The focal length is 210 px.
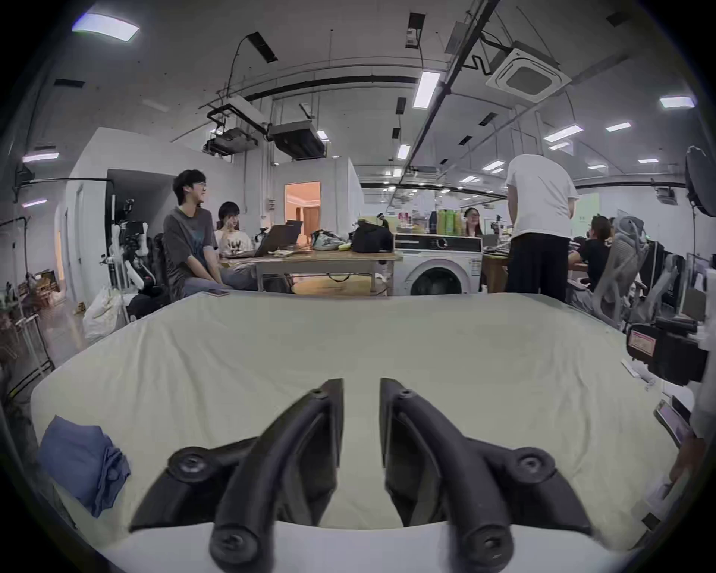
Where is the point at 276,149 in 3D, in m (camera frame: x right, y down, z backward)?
(-2.529, -4.264, -5.364)

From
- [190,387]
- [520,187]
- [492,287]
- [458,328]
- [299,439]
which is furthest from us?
[492,287]

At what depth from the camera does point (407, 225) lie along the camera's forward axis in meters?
1.430

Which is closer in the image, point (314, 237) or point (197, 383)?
point (197, 383)

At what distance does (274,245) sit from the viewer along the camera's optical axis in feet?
3.814

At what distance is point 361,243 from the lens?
118.9 cm

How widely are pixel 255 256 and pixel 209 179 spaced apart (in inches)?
191.97

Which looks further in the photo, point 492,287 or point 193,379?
point 492,287

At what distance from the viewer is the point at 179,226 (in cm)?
104.1

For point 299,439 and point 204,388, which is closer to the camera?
point 299,439

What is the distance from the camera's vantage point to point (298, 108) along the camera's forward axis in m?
4.914

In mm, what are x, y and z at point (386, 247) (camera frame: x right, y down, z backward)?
(167, -235, -1222)

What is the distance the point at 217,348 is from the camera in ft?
1.502

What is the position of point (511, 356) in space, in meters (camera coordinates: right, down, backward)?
(0.382, 0.173, -0.423)

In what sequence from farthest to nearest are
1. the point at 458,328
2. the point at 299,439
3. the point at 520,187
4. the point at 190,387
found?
1. the point at 520,187
2. the point at 458,328
3. the point at 190,387
4. the point at 299,439

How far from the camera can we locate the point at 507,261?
1.146 meters

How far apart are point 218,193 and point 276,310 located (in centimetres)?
540.4

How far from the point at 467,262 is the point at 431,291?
0.297m

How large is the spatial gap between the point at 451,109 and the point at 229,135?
250.77 inches

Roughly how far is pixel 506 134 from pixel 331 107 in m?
5.480

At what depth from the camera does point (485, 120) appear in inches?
192.47

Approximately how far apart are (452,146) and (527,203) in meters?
8.367

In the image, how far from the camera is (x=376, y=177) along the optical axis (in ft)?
23.872
